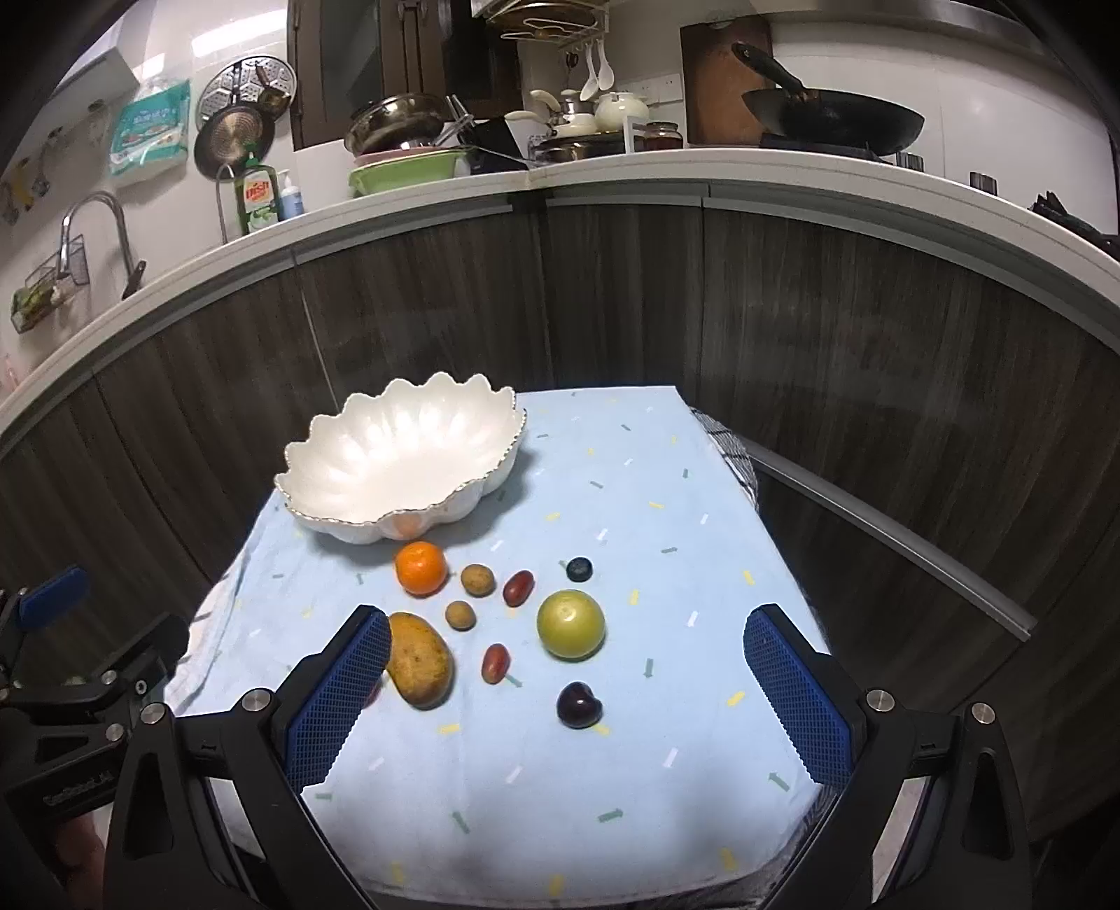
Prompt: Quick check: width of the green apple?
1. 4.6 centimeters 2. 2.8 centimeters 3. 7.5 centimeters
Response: 1

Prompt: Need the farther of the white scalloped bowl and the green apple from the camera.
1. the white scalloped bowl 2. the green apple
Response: 1

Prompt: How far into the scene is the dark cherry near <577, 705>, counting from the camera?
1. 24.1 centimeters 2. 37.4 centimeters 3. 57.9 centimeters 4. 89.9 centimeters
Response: 1

